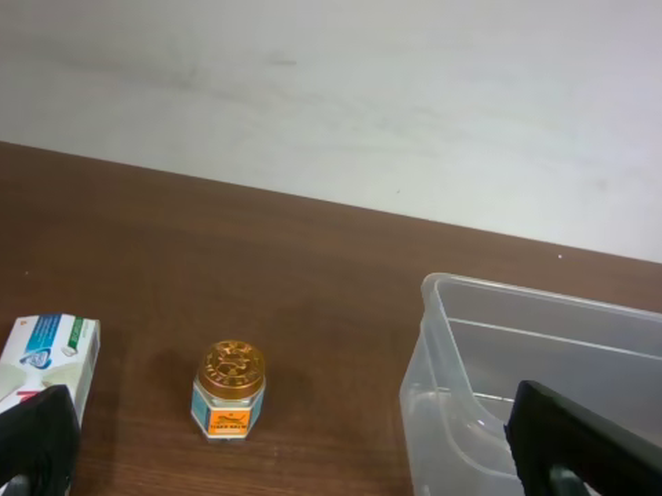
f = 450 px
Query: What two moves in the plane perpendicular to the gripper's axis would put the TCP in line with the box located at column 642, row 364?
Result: It's 245 mm to the right and 141 mm down in the gripper's frame.
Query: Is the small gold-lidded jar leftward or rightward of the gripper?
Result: For the small gold-lidded jar, it's left.
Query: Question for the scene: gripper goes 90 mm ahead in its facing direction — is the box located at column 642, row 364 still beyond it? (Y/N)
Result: Y
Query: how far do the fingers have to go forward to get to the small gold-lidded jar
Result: 126 mm ahead.
